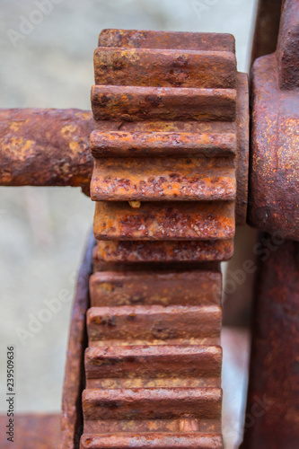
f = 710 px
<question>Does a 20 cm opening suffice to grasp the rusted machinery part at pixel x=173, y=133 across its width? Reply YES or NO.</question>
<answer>YES</answer>
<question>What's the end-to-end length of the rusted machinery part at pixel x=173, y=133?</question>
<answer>Approximately 12.0 cm.</answer>
